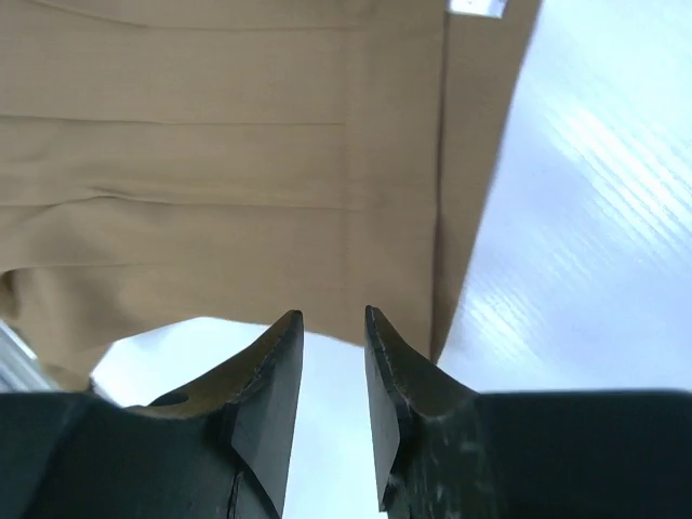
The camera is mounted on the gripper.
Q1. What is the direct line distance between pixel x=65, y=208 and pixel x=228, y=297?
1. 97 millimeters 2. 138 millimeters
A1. 2

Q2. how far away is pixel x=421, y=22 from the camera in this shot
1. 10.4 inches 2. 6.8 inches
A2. 2

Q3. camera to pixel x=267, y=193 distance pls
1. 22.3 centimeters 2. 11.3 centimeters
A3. 1

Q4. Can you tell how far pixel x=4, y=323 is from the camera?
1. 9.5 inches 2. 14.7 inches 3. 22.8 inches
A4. 2

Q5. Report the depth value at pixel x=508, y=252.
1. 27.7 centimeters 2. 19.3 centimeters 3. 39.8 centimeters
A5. 2

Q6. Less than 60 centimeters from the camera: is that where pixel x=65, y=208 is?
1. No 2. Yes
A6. 2

